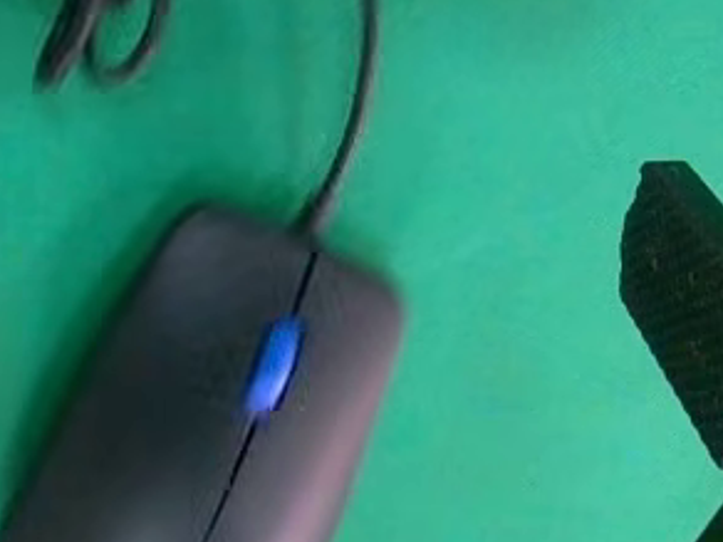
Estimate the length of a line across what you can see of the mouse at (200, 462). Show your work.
Real span ≈ 5.7 cm
Edge pixels: (70, 395), (332, 530)
Span in pixels = √((332 − 70)² + (530 − 395)²) = 295 px
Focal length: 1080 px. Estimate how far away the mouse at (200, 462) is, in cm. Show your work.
Depth = focal length × real span ÷ span in pixels = 1080 × 5.7 ÷ 295 = 20.9 cm
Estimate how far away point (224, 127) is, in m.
0.203
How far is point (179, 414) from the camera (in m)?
0.195
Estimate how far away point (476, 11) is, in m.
0.207
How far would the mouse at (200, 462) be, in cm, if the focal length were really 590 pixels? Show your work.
Depth = focal length × real span ÷ span in pixels = 590 × 5.7 ÷ 295 = 11.4 cm
